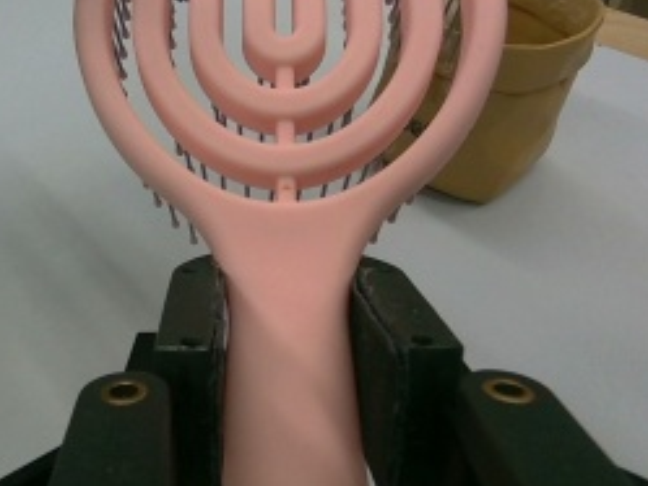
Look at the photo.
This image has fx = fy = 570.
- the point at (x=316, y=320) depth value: 78 mm
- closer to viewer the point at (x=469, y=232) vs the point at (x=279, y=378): The point at (x=279, y=378)
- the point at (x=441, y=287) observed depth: 238 mm
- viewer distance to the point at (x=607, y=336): 225 mm
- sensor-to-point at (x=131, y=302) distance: 224 mm
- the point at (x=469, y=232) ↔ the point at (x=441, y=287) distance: 36 mm
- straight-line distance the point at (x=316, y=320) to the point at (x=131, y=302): 165 mm
